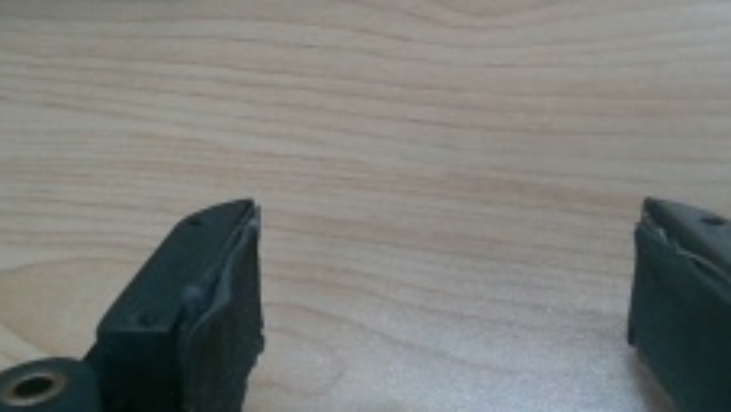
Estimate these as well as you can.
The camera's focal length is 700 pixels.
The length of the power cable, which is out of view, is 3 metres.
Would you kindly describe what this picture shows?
Two dark gripper fingers are held apart over a light surface with a wood-grain pattern, with nothing between them.

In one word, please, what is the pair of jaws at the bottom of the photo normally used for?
Gripping

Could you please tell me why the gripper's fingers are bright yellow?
The gripper's fingers are actually black or very dark, not bright yellow.

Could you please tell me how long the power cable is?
The power cable is 3 metres long.

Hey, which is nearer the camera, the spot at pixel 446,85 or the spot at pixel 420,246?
the spot at pixel 420,246

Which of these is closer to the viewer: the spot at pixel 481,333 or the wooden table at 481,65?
The spot at pixel 481,333, I think.

